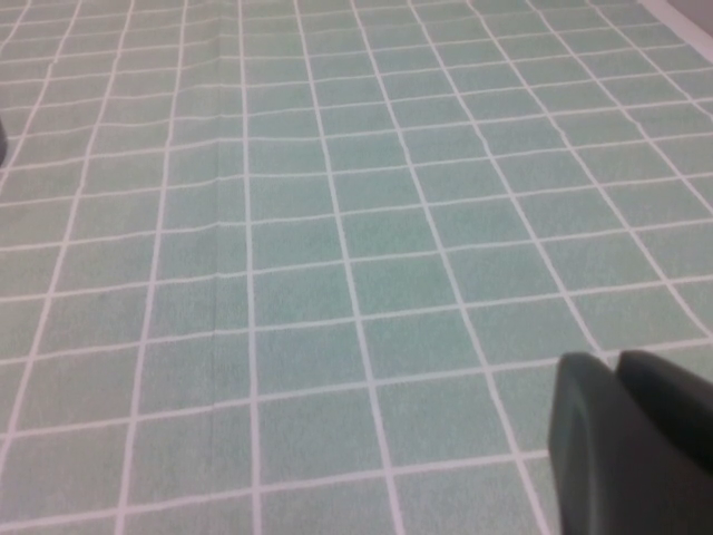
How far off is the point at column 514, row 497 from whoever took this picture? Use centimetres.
It's roughly 26.5 centimeters from the lens.

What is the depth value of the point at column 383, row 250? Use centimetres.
That's 38.2 centimeters.

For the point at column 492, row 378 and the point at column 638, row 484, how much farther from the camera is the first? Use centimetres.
Something like 23.5 centimeters.

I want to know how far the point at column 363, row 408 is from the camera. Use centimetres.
It's about 29.8 centimeters away.

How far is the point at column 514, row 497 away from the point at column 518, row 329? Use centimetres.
I get 9.3 centimeters.

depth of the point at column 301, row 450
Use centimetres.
It's roughly 28.2 centimeters from the lens.

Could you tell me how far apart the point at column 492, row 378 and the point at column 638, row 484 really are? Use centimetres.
Straight line: 23.8 centimeters.

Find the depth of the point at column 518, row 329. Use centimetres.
Approximately 33.3 centimeters.

